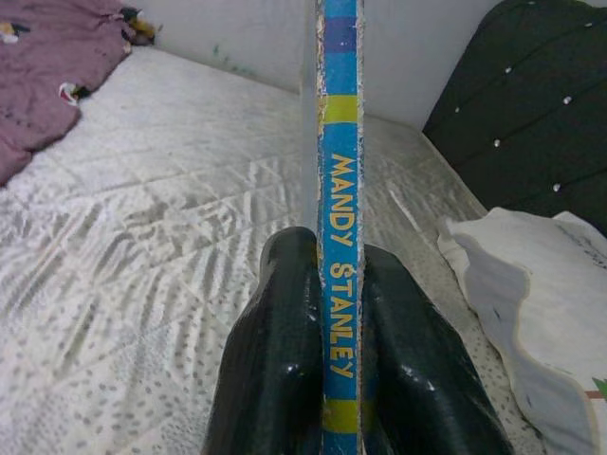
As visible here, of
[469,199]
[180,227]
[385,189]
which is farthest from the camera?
[469,199]

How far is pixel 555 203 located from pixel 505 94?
16.35 inches

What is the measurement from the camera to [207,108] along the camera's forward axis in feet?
3.466

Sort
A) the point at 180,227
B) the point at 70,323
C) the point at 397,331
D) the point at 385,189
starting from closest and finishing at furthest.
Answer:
the point at 397,331
the point at 70,323
the point at 180,227
the point at 385,189

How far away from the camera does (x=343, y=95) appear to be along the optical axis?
71mm

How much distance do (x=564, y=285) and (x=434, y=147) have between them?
920 mm

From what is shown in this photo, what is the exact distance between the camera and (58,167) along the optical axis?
0.669 m

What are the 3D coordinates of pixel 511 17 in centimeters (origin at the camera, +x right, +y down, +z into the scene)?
(65.2, -66.7, 121.2)

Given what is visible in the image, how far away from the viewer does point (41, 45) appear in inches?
37.67

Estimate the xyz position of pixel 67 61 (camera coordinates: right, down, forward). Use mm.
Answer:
(-583, -408, 938)

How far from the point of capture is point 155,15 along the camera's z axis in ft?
4.134

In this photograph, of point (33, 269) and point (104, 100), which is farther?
point (104, 100)

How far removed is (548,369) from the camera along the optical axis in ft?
1.872

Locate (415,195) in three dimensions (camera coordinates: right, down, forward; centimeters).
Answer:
(31.2, -9.0, 109.1)

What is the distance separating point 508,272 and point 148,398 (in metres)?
0.623

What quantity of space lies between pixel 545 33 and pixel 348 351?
52.80 inches

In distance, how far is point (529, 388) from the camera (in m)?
0.587

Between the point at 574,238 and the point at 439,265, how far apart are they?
10.48 inches

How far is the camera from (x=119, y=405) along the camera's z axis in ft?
1.328

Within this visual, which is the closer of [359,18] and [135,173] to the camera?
[359,18]

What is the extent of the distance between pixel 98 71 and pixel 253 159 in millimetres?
469

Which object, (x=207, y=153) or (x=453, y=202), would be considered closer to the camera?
(x=207, y=153)

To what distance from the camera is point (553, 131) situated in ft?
3.267
